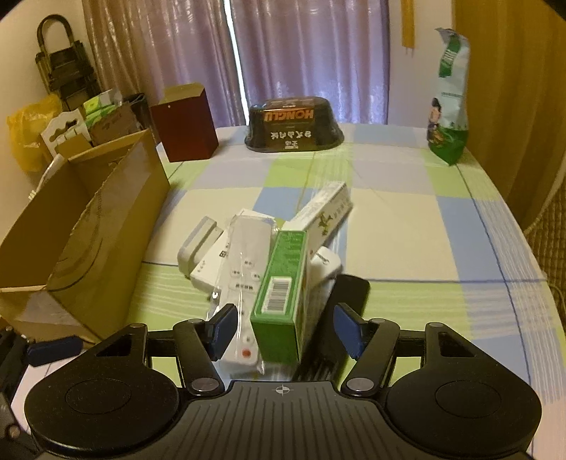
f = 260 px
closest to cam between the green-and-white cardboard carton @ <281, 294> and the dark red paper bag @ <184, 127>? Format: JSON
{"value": "green-and-white cardboard carton"}

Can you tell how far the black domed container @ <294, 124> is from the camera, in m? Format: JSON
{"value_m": 0.482}

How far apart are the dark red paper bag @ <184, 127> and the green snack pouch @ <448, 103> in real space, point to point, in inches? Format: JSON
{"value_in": 20.6}

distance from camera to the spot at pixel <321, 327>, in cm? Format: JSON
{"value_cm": 24.6}

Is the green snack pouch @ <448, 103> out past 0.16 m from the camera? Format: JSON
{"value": true}

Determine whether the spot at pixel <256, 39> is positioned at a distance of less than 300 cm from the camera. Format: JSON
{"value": true}

